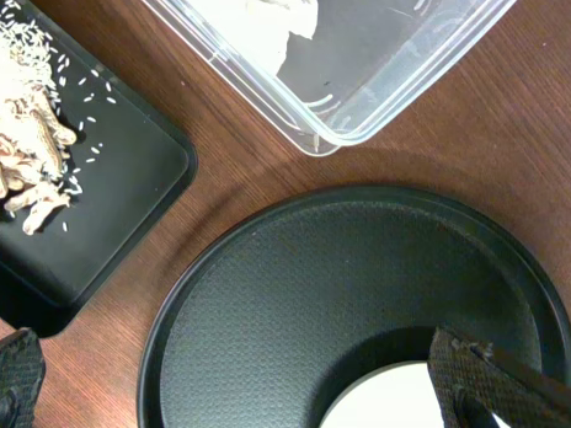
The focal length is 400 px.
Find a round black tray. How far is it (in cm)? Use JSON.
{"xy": [314, 298], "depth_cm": 33.2}
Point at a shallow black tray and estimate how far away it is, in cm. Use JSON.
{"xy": [35, 276], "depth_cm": 32.1}
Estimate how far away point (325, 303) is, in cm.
33.3
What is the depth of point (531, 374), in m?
0.069
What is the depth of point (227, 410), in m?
0.343
